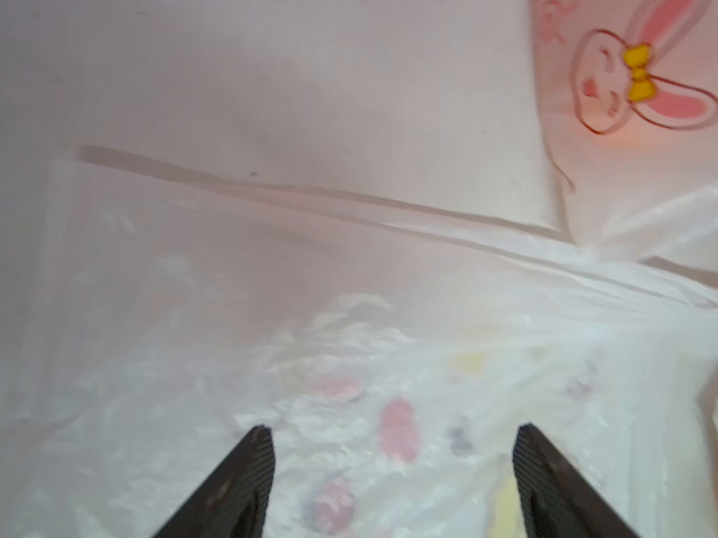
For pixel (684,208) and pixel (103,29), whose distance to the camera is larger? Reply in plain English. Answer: Pixel (684,208) is the more distant one.
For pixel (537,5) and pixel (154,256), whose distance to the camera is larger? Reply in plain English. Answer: Pixel (537,5) is the more distant one.
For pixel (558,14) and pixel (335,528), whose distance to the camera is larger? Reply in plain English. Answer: Pixel (558,14) is the more distant one.
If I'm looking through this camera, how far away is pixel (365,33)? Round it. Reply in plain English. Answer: Pixel (365,33) sits about 19cm away.
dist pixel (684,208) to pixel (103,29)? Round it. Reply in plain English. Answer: Straight line: 29cm.
